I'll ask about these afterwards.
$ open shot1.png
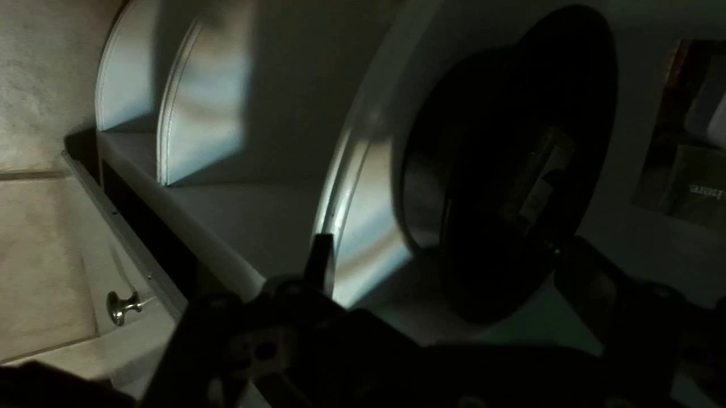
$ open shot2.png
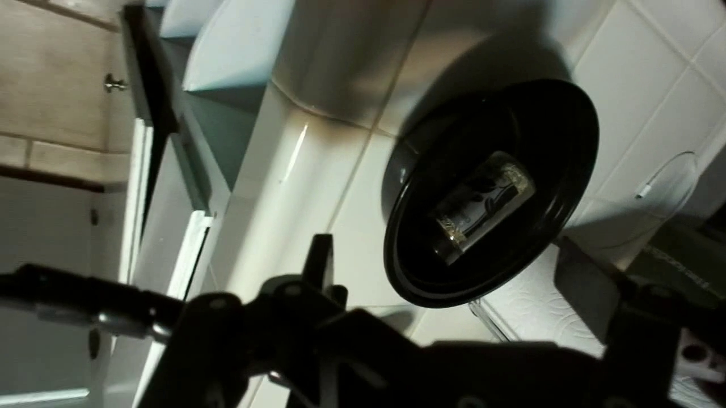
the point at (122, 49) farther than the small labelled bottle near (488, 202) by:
37.3 cm.
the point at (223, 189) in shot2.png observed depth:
34.0 cm.
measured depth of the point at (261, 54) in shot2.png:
51.5 cm.
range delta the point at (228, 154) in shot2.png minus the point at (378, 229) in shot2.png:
7.8 cm.
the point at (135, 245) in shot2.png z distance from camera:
51.2 cm.
